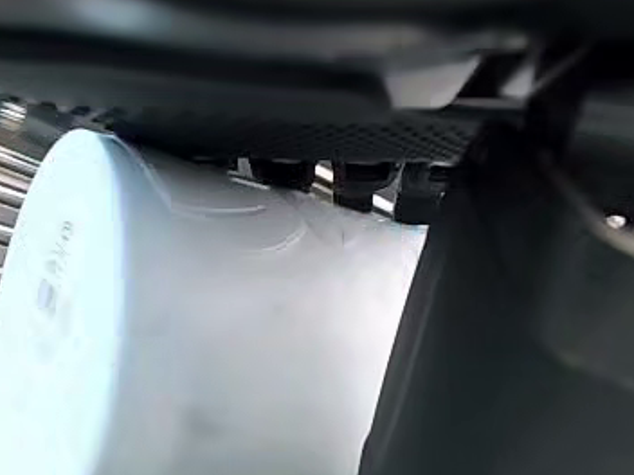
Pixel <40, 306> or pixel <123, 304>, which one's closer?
Pixel <123, 304>.
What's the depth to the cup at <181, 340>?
Approximately 8.3 centimeters.
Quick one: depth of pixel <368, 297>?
Approximately 9.6 centimeters.
